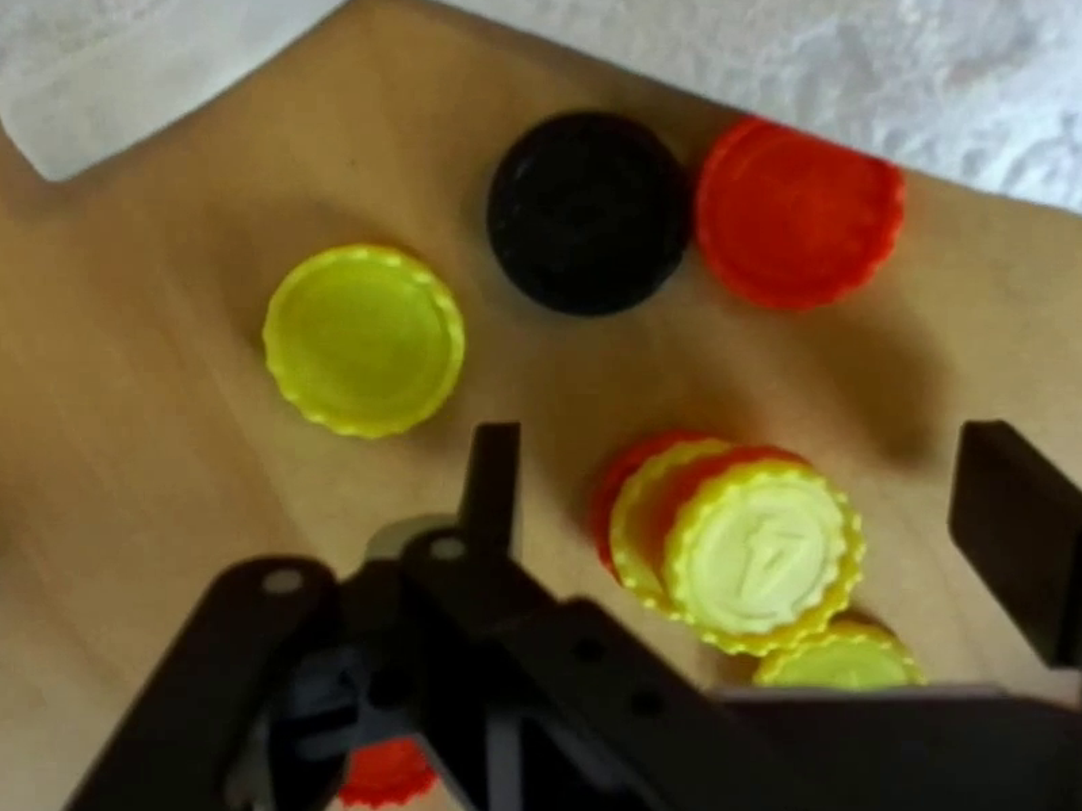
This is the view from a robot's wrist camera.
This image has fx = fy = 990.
In the wrist camera's frame, what's the left/right, up/down and forward/back translation from the red disc @ <799, 206> to the yellow disc @ <366, 328>?
[A] 68 millimeters left, then 18 millimeters down, then 8 millimeters forward [B] 68 millimeters right, then 18 millimeters down, then 8 millimeters forward
Answer:
A
Based on the image, is the yellow disc @ <366, 328> less than 17 millimeters across?
[A] Yes [B] No
Answer:
B
Is the black disc @ <588, 192> less than 19 millimeters in width?
[A] Yes [B] No
Answer:
B
If someone slid the black disc @ <588, 192> over to the yellow disc @ <366, 328>, would it travel up or down in the frame?
[A] down [B] up
Answer:
A
